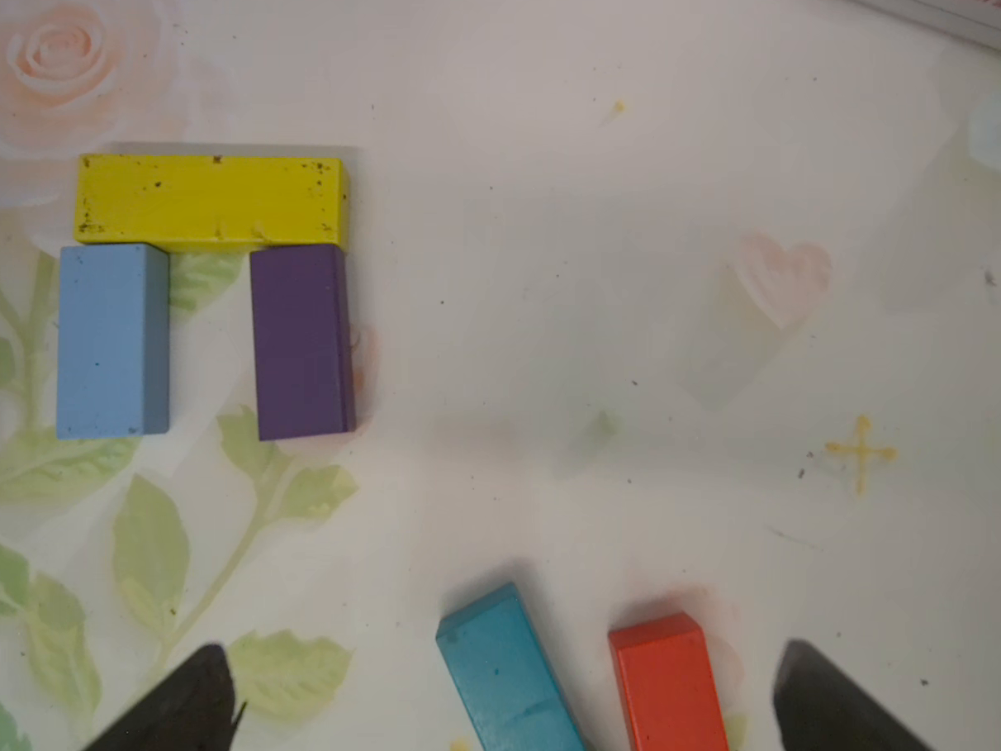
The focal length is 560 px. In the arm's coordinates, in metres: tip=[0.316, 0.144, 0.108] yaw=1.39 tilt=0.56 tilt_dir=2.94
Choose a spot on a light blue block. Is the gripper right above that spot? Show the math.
Light blue block: at (113, 343)
Where the gripper would land: (499, 529)
Error right in the picture ≈ -0.128 m
Error up in the picture ≈ 0.058 m
Picture right, in the arm's axes = (cos(yaw), sin(yaw)) = (cos(1.39), sin(1.39)) = (0.180, 0.984)
Picture up, in the arm's axes = (-sin(yaw), cos(yaw)) = (-0.984, 0.180)
Move = error right · picture right + error up · picture up = -0.128 · (0.180, 0.984) + 0.058 · (-0.984, 0.180) = (-0.080, -0.116) m
New position = tip + move = (0.316, 0.144) + (-0.080, -0.116) = (0.236, 0.028) m
Distance to move = √((-0.080)² + (-0.116)²) = 0.141 m
Lined up (within 0.02 m)? 0.141 ≥ 0.02, so no
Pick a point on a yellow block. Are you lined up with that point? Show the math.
Yellow block: at (211, 200)
Where the gripper would land: (499, 529)
Error right in the picture ≈ -0.099 m
Error up in the picture ≈ 0.104 m
Picture right, in the arm's axes = (cos(yaw), sin(yaw)) = (cos(1.39), sin(1.39)) = (0.180, 0.984)
Picture up, in the arm's axes = (-sin(yaw), cos(yaw)) = (-0.984, 0.180)
Move = error right · picture right + error up · picture up = -0.099 · (0.180, 0.984) + 0.104 · (-0.984, 0.180) = (-0.120, -0.079) m
New position = tip + move = (0.316, 0.144) + (-0.120, -0.079) = (0.196, 0.065) m
Distance to move = √((-0.120)² + (-0.079)²) = 0.144 m
Lined up (within 0.02 m)? 0.144 ≥ 0.02, so no
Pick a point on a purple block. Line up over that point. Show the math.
Purple block: at (301, 343)
Where the gripper would land: (499, 529)
Error right in the picture ≈ -0.067 m
Error up in the picture ≈ 0.059 m
Picture right, in the arm's axes = (cos(yaw), sin(yaw)) = (cos(1.39), sin(1.39)) = (0.180, 0.984)
Picture up, in the arm's axes = (-sin(yaw), cos(yaw)) = (-0.984, 0.180)
Move = error right · picture right + error up · picture up = -0.067 · (0.180, 0.984) + 0.059 · (-0.984, 0.180) = (-0.070, -0.055) m
New position = tip + move = (0.316, 0.144) + (-0.070, -0.055) = (0.246, 0.089) m
Distance to move = √((-0.070)² + (-0.055)²) = 0.089 m
Lined up to begin with (within 0.02 m)? 0.089 ≥ 0.02, so no
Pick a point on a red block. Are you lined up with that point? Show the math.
Red block: at (666, 712)
Where the gripper would land: (499, 529)
Error right in the picture ≈ 0.055 m
Error up in the picture ≈ -0.050 m
Picture right, in the arm's axes = (cos(yaw), sin(yaw)) = (cos(1.39), sin(1.39)) = (0.180, 0.984)
Picture up, in the arm's axes = (-sin(yaw), cos(yaw)) = (-0.984, 0.180)
Move = error right · picture right + error up · picture up = 0.055 · (0.180, 0.984) + (-0.050) · (-0.984, 0.180) = (0.059, 0.045) m
New position = tip + move = (0.316, 0.144) + (0.059, 0.045) = (0.375, 0.189) m
Distance to move = √(0.059² + 0.045²) = 0.074 m
Lined up (within 0.02 m)? 0.074 ≥ 0.02, so no
